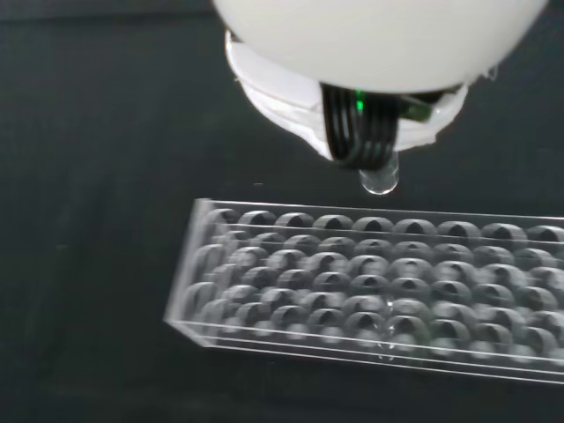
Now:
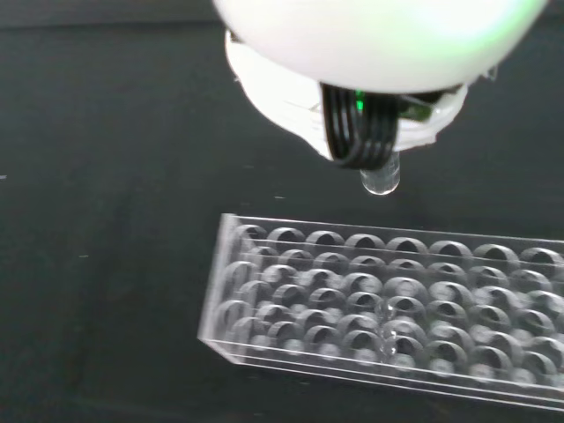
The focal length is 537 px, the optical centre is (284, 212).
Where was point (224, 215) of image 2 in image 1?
[197, 200]
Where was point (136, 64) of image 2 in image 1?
[112, 56]
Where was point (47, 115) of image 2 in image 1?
[25, 108]
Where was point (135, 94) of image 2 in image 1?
[112, 86]
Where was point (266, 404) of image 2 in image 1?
[244, 385]
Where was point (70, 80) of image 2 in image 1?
[47, 73]
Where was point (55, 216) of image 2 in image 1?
[35, 207]
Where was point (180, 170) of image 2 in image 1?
[157, 159]
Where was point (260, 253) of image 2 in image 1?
[237, 238]
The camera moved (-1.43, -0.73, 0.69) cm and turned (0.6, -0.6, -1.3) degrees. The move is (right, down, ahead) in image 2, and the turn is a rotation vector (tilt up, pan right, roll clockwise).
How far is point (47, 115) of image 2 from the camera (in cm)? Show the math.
Same point in image 1: (25, 108)
Lens distortion: small
Corrected for the turn = (25, 108) rotated by (-0.6, 0.6, 1.3) degrees = (35, 109)
Shift in x = 35 - 47 = -12 px
Pixels from centre = 35 - 284 = -249 px
Depth = (focal length * move right - pixels from centre * move ahead) / shift = (537 * (-1.43) - (-249) * 0.69) / (-12) = (-767.91 - (-171.81)) / (-12) = -596.1 / (-12) = 49.7 cm
